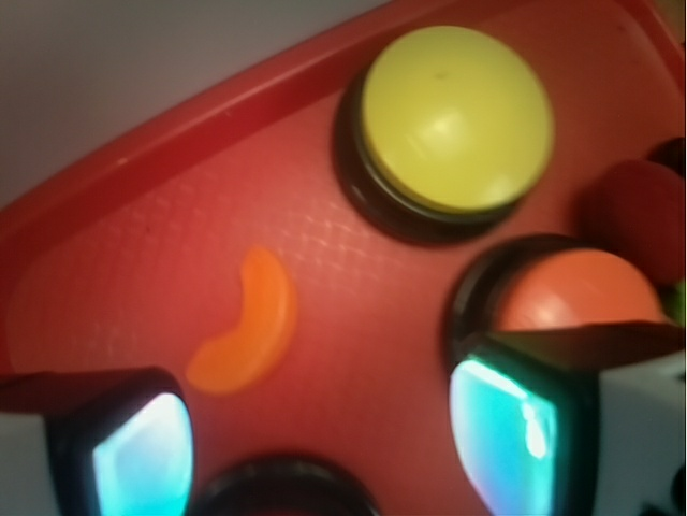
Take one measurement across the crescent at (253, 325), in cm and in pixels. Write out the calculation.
True size ≈ 5.6 cm
Edge pixels: (216, 395), (284, 268)
Size in pixels = √((284 − 216)² + (395 − 268)²) = 144 px
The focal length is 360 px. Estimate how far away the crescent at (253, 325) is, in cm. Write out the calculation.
Distance from the camera = focal length × true size / size in pixels = 360 × 5.6 / 144 = 14.0 cm
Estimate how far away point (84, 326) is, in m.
0.14
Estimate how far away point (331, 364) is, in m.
0.15
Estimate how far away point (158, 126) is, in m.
0.14
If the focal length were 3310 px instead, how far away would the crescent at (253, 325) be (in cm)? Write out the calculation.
Distance from the camera = focal length × true size / size in pixels = 3310 × 5.6 / 144 = 128.7 cm
